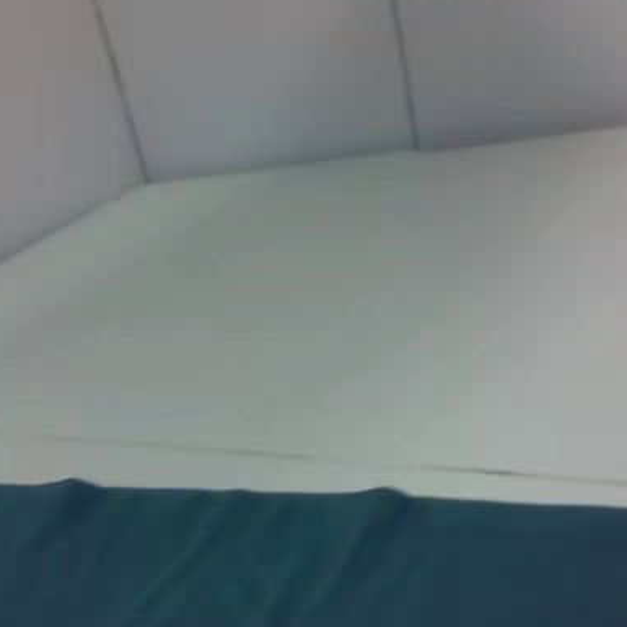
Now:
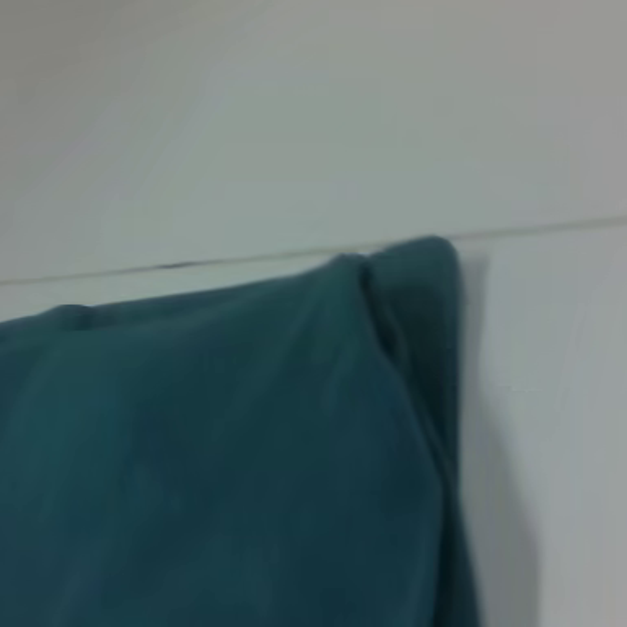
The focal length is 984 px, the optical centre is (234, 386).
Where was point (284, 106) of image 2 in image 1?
[612, 368]
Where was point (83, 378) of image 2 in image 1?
[398, 544]
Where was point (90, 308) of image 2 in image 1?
[411, 497]
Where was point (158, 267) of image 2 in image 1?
[477, 472]
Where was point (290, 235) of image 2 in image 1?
[611, 467]
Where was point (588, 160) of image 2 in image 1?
out of view
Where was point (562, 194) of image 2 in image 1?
out of view
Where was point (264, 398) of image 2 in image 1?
[576, 590]
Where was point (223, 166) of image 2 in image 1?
[548, 405]
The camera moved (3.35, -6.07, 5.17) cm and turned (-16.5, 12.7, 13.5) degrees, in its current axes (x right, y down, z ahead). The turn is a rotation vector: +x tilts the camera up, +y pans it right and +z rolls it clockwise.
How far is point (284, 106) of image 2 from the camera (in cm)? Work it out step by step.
In image 1: (612, 368)
Lens distortion: small
Corrected for the turn = (612, 368) rotated by (16.5, -12.7, -13.5) degrees = (345, 21)
Shift in y = 21 - 106 = -85 px
Pixels from centre = 21 - 386 = -365 px
Depth = (focal length * move down - pixels from centre * move ahead) / shift = (984 * (-6.07) - (-365) * 5.17) / (-85) = (-5972.88 - (-1887.05)) / (-85) = -4085.83 / (-85) = 48.1 cm
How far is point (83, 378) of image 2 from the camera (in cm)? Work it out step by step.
In image 1: (398, 544)
Lens distortion: small
Corrected for the turn = (398, 544) rotated by (16.5, -12.7, -13.5) degrees = (177, 243)
Shift in y = 243 - 378 = -135 px
Pixels from centre = 243 - 386 = -143 px
Depth = (focal length * move down - pixels from centre * move ahead) / shift = (984 * (-6.07) - (-143) * 5.17) / (-135) = (-5972.88 - (-739.31)) / (-135) = -5233.57 / (-135) = 38.8 cm
